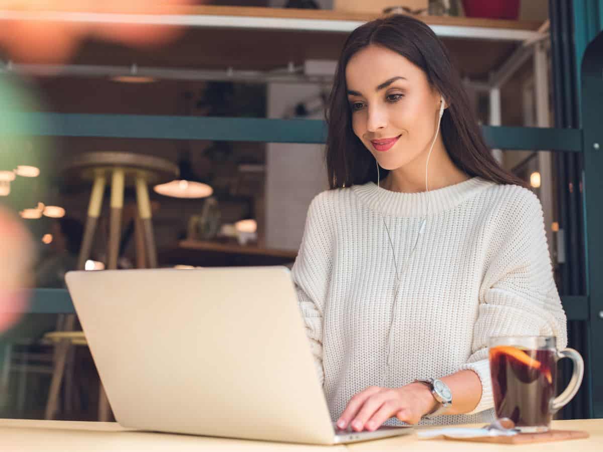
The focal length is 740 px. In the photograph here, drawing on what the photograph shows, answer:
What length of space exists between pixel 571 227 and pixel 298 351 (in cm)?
124

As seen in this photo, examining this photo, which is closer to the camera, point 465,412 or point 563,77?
point 465,412

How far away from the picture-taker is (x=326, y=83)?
3383mm

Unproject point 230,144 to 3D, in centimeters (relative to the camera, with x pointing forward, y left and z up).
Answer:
(665, 63, 73)

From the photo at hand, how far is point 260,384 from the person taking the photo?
76 centimetres

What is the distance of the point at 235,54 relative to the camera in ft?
9.00

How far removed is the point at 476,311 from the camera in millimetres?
1385

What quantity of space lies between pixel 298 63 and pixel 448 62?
1.50 m

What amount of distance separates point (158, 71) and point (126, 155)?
2.50 ft

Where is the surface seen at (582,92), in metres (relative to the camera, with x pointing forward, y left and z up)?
(1.70, -0.64, 0.30)

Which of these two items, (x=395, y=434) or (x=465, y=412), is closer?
(x=395, y=434)

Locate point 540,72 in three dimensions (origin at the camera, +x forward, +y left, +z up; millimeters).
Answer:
(2385, -769, 493)

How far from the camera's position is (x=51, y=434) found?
0.83 m

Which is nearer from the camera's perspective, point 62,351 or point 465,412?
point 465,412

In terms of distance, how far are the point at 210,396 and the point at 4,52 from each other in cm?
244

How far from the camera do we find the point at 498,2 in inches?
95.6

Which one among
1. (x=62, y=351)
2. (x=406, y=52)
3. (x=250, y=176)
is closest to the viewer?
(x=406, y=52)

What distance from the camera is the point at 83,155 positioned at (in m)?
2.66

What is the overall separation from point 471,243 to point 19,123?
106 cm

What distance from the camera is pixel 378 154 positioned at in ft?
4.95

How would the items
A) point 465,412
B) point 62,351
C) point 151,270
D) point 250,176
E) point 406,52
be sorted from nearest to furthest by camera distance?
point 151,270 < point 465,412 < point 406,52 < point 62,351 < point 250,176

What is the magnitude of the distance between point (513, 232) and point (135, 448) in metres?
0.88

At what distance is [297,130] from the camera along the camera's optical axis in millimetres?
1776
